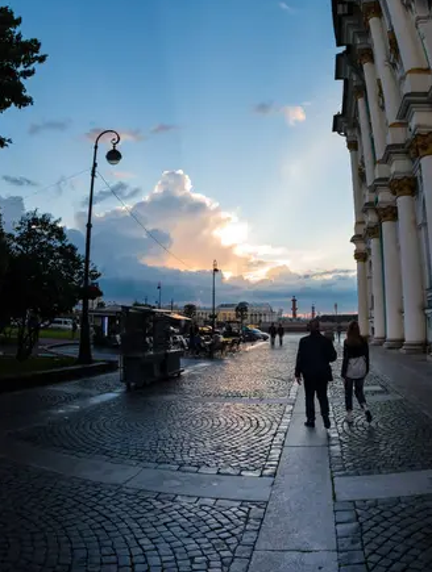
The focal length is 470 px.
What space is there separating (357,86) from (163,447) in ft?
106

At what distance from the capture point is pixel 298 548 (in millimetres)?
3668

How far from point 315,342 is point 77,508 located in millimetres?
4389

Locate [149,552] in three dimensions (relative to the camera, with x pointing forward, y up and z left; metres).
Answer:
(3.71, -1.96, 0.48)

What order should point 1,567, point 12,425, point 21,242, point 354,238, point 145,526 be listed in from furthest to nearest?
1. point 354,238
2. point 21,242
3. point 12,425
4. point 145,526
5. point 1,567

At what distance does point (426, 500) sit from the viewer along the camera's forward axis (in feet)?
14.6

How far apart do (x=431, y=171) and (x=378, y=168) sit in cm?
844

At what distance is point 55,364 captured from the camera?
17146mm

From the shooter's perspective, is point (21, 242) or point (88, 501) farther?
point (21, 242)

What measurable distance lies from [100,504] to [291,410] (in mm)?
5249

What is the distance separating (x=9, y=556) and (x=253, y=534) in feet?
5.94

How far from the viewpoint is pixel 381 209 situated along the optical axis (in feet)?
79.7

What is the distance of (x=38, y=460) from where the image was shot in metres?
6.26

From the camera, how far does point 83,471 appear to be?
577 cm

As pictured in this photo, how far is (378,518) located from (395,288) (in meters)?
21.1

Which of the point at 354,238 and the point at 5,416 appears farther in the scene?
the point at 354,238

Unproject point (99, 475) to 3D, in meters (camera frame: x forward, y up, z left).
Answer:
(5.59, -2.11, 1.30)

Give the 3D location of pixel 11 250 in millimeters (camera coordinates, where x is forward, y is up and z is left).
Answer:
(16761, 1287, 7126)

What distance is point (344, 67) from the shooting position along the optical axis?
1360 inches

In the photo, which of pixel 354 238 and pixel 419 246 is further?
pixel 354 238

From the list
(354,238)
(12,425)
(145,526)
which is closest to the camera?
(145,526)

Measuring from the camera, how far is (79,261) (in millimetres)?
18862

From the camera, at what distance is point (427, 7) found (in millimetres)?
17984
